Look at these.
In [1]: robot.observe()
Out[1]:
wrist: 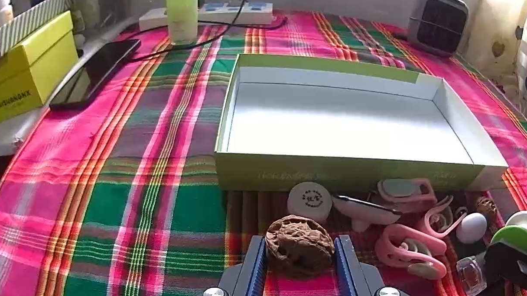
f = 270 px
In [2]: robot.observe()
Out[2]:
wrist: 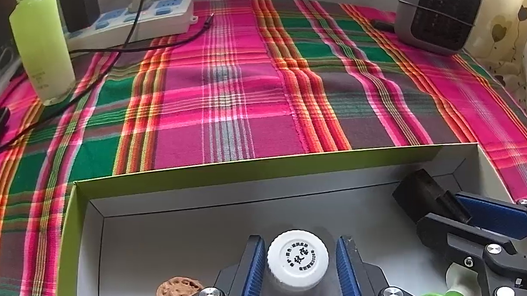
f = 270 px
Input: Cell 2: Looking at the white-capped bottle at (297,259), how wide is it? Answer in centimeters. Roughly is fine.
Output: 3
